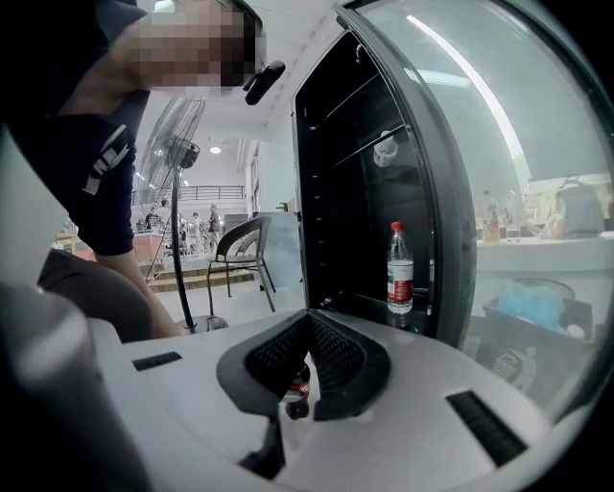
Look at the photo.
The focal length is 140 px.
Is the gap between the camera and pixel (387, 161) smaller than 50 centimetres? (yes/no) yes
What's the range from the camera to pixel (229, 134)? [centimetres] Approximately 230.1 centimetres.
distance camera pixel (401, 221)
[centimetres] The depth is 45.9 centimetres.
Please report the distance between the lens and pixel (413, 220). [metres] It's 0.420 metres away.
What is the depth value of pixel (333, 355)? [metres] About 0.080 metres from the camera.
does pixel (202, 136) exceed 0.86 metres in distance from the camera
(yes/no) yes
